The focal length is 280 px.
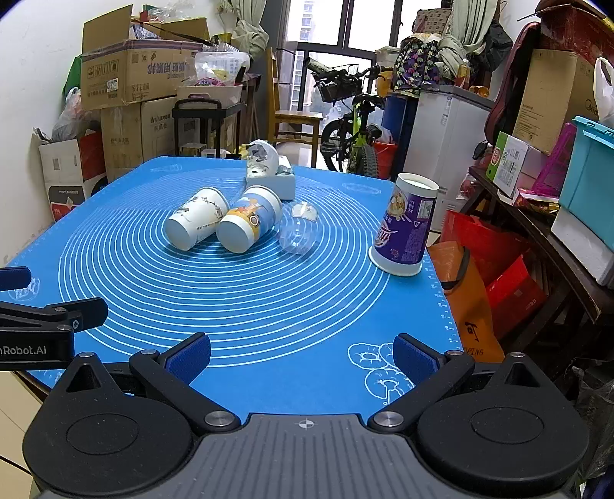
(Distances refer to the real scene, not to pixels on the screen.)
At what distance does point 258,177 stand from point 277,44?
6.677ft

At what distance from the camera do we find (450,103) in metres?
1.09

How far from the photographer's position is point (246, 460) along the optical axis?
4.4 centimetres

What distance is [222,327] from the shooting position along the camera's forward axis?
0.896ft

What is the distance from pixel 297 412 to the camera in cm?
21.2

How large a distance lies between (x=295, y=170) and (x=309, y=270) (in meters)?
0.40

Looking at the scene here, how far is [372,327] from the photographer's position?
0.971ft

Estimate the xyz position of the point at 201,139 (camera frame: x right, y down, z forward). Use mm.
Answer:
(-485, -612, 1185)

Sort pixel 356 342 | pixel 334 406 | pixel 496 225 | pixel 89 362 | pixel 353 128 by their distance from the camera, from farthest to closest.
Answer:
pixel 353 128 → pixel 496 225 → pixel 356 342 → pixel 334 406 → pixel 89 362

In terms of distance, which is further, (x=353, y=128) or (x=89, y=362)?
(x=353, y=128)

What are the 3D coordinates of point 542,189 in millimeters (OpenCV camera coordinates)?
(761, -259, 658)

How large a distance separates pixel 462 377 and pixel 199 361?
10.5cm

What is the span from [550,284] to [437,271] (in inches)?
16.67

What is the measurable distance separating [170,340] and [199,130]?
1.21 metres

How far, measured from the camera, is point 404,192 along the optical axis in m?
0.33

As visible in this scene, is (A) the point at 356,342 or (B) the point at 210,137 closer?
(A) the point at 356,342

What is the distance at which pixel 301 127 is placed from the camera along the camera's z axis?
2810 mm

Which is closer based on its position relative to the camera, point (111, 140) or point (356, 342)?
point (356, 342)

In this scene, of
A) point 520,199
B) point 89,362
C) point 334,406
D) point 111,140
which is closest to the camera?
point 89,362

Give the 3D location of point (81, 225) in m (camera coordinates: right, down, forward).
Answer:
(-0.404, -0.082, 0.399)

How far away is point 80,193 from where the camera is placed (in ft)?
2.93

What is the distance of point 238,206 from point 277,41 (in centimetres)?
218.3

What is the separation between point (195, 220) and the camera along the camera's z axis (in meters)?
0.35
